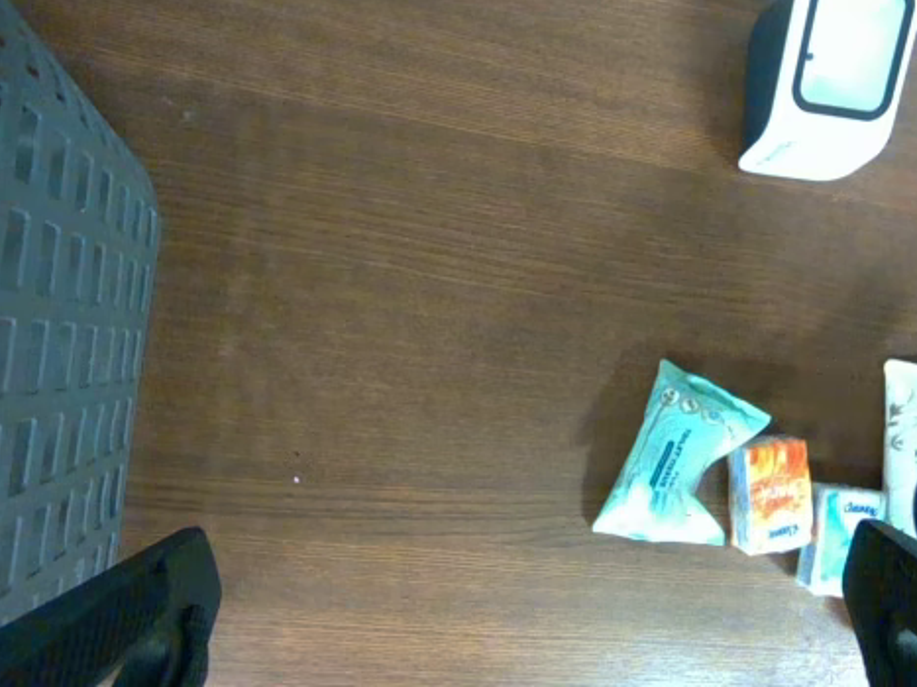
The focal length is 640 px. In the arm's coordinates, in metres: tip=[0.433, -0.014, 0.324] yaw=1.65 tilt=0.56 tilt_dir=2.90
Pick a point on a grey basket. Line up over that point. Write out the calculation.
Grey basket: pixel (30, 195)
Where the gripper would land: (436, 421)
Offset right in the image: about -0.150 m
Offset up in the image: about 0.090 m
Image right, in the arm's axes = (cos(yaw), sin(yaw)) = (cos(1.65), sin(1.65)) = (-0.079, 0.997)
Image up, in the arm's axes = (-sin(yaw), cos(yaw)) = (-0.997, -0.079)
Move = offset right * image right + offset up * image up = -0.150 * (-0.079, 0.997) + 0.090 * (-0.997, -0.079) = (-0.078, -0.157) m
New position = tip + move = (0.433, -0.014) + (-0.078, -0.157) = (0.355, -0.171) m
Length of the move = sqrt((-0.078)^2 + (-0.157)^2) = 0.175 m
Lined up before the move (within 0.02 m)? 0.175 >= 0.02, so no
